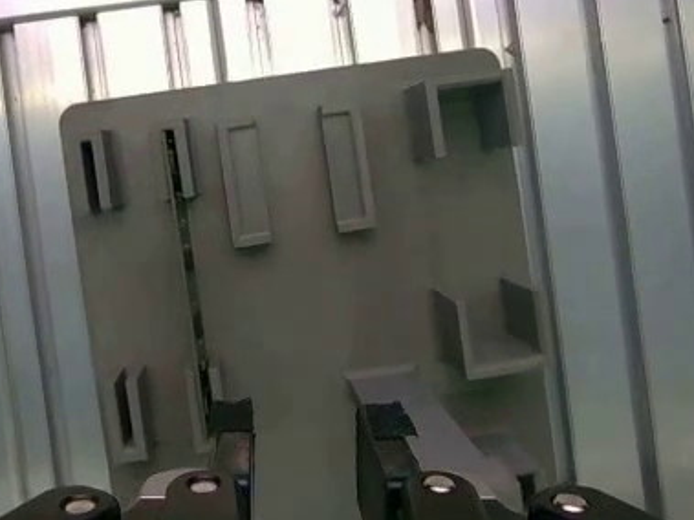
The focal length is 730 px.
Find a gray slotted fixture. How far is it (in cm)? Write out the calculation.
Pixel: (356, 222)
Endpoints: (91, 336), (526, 274)
Size in the image = sqrt((526 - 91)^2 + (336 - 274)^2) = 439 px
Real size ≈ 20.4 cm
Distance = focal length * real size / size in the image = 730 * 20.4 / 439 = 33.9 cm
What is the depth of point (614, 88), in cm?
34.7
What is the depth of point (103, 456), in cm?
34.1
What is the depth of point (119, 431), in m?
0.312
